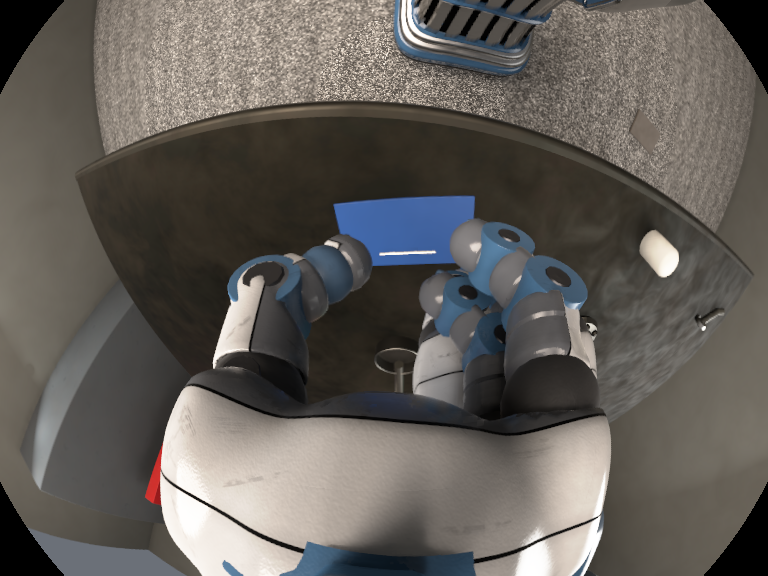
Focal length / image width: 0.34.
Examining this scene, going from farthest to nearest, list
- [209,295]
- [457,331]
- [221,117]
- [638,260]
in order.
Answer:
[209,295] > [638,260] > [221,117] > [457,331]

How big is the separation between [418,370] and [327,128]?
0.691 ft

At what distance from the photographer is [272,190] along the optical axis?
0.798 feet

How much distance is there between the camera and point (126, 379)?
1020 millimetres

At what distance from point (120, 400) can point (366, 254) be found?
2.03 metres

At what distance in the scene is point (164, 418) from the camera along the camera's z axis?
133.5 centimetres

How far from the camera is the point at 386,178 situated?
228 millimetres

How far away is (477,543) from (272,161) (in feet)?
0.93

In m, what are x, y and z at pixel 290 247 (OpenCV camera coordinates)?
(-0.111, -0.048, 0.291)

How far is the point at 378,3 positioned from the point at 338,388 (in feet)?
4.15

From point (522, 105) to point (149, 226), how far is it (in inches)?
47.50

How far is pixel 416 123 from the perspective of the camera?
7.50 inches

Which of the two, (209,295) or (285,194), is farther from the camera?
(209,295)

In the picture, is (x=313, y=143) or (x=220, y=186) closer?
(x=313, y=143)

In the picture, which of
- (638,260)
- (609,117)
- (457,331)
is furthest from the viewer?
(609,117)

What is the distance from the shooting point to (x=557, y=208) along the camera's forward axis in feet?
0.73

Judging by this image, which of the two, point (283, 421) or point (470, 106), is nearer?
point (283, 421)

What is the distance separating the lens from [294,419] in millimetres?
37

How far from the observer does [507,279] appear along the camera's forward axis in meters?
0.08

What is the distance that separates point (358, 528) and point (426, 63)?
1070 mm

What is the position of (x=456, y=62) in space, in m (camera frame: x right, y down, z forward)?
(0.237, -0.738, 0.598)

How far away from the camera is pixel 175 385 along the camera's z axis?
1.52 metres

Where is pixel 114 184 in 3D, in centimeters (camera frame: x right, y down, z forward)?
(-43.2, -16.6, 22.8)
